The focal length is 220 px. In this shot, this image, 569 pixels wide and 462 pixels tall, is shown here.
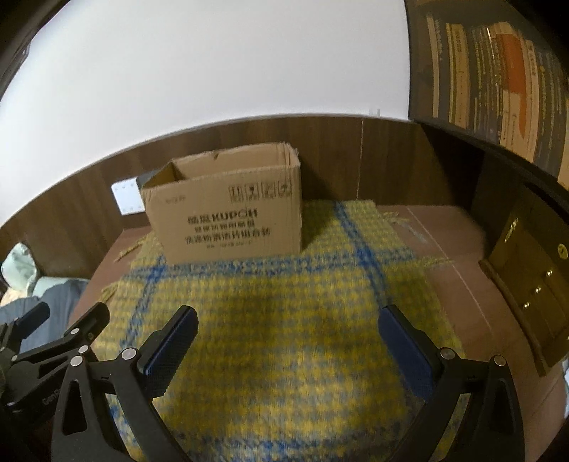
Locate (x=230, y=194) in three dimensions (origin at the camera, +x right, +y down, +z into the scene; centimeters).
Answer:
(-7.6, -6.7, 28.1)

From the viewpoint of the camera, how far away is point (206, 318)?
0.888 ft

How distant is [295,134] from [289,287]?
28.7 cm

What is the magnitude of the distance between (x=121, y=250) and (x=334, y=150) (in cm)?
54.0

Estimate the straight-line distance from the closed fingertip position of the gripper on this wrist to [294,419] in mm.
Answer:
144

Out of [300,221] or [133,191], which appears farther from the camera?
[133,191]

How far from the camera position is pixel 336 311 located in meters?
0.271

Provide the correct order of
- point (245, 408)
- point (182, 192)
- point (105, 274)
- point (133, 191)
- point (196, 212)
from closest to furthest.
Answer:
1. point (245, 408)
2. point (182, 192)
3. point (196, 212)
4. point (105, 274)
5. point (133, 191)

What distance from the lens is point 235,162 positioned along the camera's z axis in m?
0.393

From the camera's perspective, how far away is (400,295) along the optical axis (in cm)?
27.6

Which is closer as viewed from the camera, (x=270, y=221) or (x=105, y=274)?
(x=270, y=221)

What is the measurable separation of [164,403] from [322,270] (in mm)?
288

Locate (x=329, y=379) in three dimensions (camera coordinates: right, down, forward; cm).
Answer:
(4.5, 14.5, 20.1)

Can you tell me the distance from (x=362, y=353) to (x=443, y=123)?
431 millimetres

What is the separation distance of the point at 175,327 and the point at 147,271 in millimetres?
337

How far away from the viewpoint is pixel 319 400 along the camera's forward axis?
183 millimetres

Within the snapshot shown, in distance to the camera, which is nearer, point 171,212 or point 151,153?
point 171,212

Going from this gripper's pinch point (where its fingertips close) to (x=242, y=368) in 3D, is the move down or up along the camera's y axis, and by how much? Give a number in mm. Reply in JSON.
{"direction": "down", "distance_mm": 104}

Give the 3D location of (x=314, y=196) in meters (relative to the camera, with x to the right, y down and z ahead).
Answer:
(0.060, -0.106, 0.477)

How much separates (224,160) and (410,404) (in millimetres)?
476

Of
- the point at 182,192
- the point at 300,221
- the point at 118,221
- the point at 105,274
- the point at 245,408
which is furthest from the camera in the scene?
the point at 118,221

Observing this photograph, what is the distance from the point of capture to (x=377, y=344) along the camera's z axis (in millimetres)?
227

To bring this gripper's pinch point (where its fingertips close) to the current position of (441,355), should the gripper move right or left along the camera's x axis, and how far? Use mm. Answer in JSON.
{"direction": "right", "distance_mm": 55}

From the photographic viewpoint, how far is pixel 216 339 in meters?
0.247

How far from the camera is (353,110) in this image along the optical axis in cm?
39.7

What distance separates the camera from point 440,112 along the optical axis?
1.097 ft

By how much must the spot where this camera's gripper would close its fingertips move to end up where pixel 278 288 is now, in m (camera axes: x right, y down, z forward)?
(-0.015, 0.025, 0.178)
